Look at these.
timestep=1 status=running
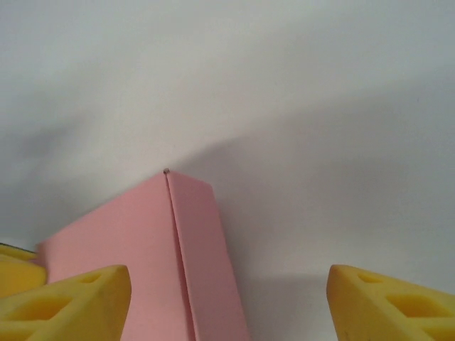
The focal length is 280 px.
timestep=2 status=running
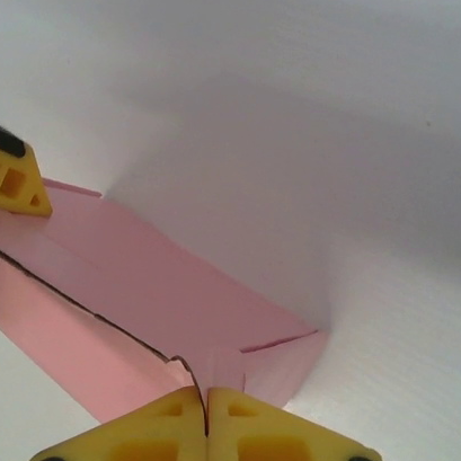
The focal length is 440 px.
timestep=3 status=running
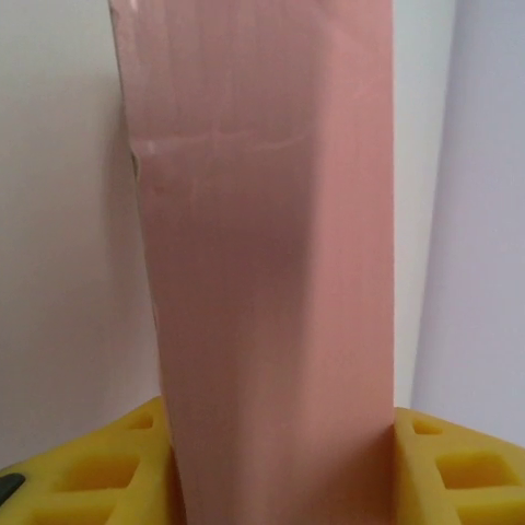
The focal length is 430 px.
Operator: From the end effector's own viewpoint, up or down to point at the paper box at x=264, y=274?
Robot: up
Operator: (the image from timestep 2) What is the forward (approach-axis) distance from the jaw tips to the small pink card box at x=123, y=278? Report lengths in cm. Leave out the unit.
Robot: 6.1
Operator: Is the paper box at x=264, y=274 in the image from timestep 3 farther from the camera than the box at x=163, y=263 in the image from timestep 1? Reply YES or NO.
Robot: NO
